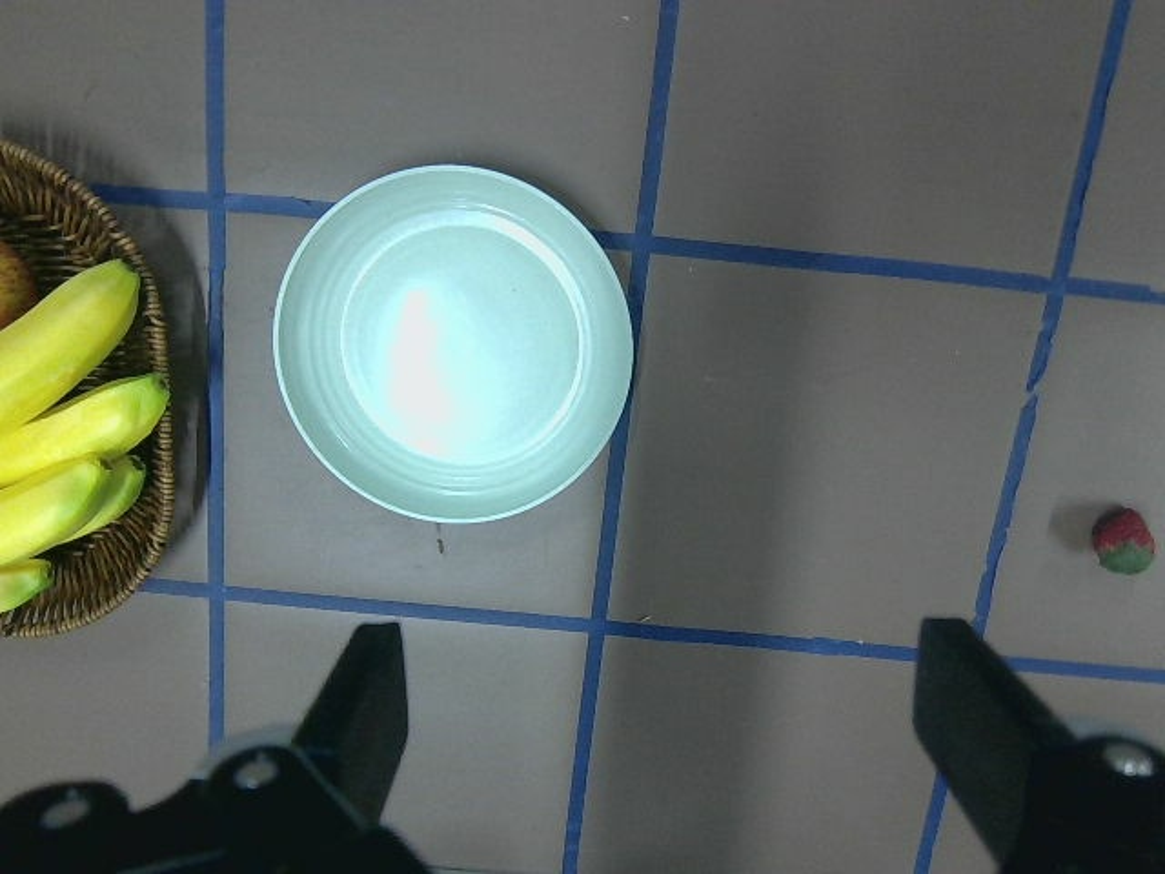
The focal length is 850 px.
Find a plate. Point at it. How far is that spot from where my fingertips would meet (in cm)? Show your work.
Where the fingertips would meet: at (658, 640), depth: about 15.9 cm
Plate: at (450, 337), depth: about 47.8 cm
Forward = object depth - fingertip depth = 47.8 - 15.9 = 31.9 cm
Right of the fingertips: about -9.4 cm
Down from the fingertips: about -9.3 cm
Straight-line distance = sqrt(forward^2 + right^2 + down^2) = sqrt(31.9^2 + (-9.4)^2 + (-9.3)^2) = 34.5 cm
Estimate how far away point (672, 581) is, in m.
0.522
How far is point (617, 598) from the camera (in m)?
0.524
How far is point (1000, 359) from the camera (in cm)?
49.1
